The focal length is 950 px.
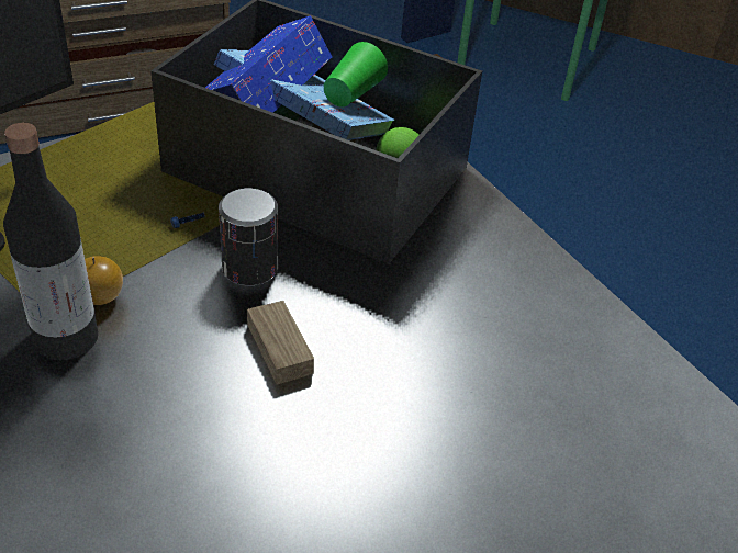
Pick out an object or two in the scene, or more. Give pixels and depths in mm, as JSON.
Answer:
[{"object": "block", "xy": [280, 341], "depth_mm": 1141}, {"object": "box", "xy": [275, 61], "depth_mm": 1331}, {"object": "bottle", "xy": [47, 255], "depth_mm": 1023}, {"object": "can", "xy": [248, 236], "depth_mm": 1184}]

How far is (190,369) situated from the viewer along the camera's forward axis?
3.731 feet

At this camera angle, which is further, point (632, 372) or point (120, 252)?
point (120, 252)

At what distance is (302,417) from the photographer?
3.593ft

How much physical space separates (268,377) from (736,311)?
1.768 meters

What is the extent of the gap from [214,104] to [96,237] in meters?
0.242

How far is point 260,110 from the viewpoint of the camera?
1.242 metres

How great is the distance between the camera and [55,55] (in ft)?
4.141

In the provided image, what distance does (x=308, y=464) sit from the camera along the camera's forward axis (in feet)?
3.438

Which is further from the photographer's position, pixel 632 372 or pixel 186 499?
pixel 632 372

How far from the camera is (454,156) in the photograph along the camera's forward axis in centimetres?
138.2

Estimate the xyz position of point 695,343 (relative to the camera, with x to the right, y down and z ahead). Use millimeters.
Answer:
(831, 172, 2426)

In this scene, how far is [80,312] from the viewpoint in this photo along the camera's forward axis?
110.2 centimetres

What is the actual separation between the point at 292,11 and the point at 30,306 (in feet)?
2.053

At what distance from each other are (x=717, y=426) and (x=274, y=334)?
1.764 feet

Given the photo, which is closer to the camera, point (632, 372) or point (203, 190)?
point (632, 372)

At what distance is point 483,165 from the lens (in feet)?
9.612

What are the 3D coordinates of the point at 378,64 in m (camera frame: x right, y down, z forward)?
(0.013, -0.303, 1.358)
